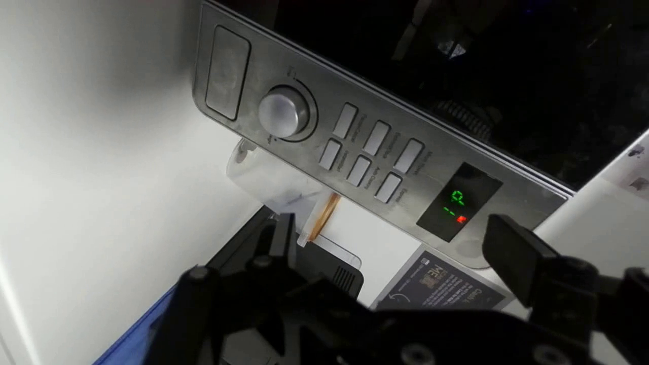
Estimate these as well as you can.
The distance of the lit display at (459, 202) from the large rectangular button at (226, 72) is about 6.6 inches.
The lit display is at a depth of 8.6 inches.
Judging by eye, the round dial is 9.0 inches from the camera.
